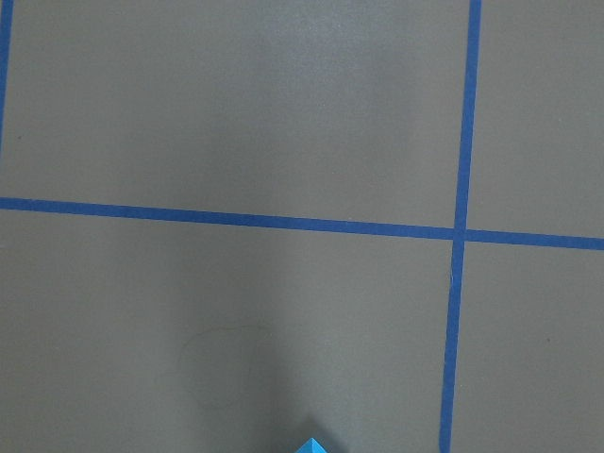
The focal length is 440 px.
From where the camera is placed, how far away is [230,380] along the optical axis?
365mm

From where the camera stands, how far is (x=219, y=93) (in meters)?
0.353

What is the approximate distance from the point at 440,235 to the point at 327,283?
103 mm

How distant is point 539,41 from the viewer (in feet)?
1.147

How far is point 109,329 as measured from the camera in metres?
0.363

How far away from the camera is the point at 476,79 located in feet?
1.157

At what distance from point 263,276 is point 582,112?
293 millimetres

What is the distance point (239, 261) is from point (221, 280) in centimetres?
2.2

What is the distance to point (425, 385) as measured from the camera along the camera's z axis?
365 mm

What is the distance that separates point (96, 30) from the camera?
0.355m

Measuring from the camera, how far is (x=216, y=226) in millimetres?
359

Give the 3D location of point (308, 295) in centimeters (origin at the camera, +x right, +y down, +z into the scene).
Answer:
(0.5, 5.9, 36.1)

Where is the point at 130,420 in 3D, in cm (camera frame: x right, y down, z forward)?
(-14.5, 16.5, 36.6)

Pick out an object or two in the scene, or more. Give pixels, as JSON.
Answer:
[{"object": "blue block", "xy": [310, 447]}]

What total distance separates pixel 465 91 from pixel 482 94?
14 millimetres
